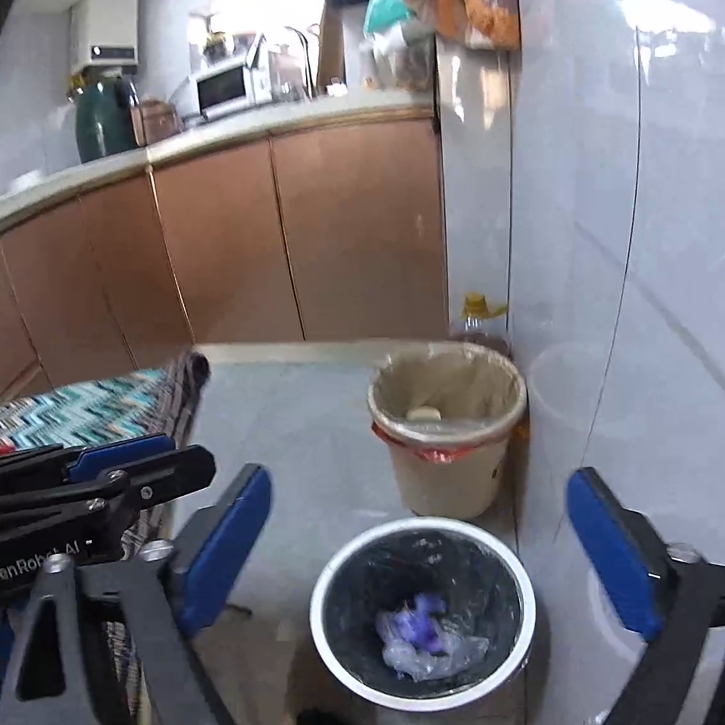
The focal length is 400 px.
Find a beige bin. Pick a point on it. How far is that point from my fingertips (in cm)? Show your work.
Where the fingertips would meet: at (423, 467), depth ≈ 12.9 cm
Beige bin: at (447, 404), depth ≈ 83.9 cm
Forward = object depth − fingertip depth = 83.9 − 12.9 = 71.0 cm
Right of the fingertips ≈ 5.8 cm
Down from the fingertips ≈ 6.1 cm
Distance = √(forward² + right² + down²) = √(71.0² + 5.8² + 6.1²) = 71.5 cm
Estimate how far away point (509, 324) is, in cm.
84.0
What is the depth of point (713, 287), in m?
0.146
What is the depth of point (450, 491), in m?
0.689
